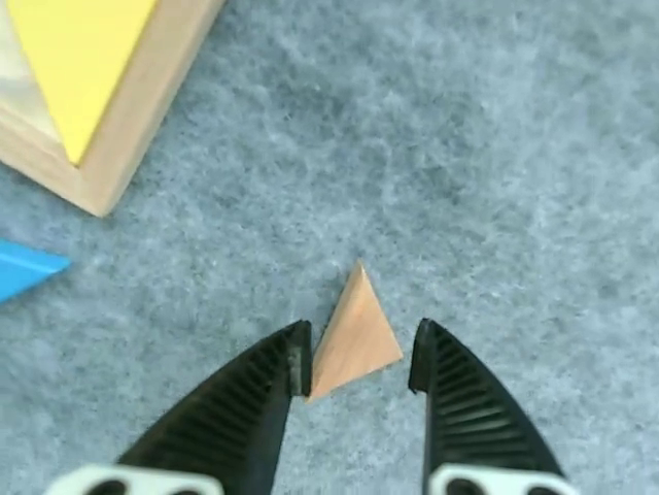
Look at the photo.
In this photo, of the yellow triangle near (77,53) and the small tan triangle near (352,328), the one closer to the camera is the yellow triangle.
By my estimate, the light blue triangle near (26,270) is 0.132 m from the camera.
In the real scene, the small tan triangle near (352,328) and the yellow triangle near (77,53) are separated by 0.098 m, point to point.
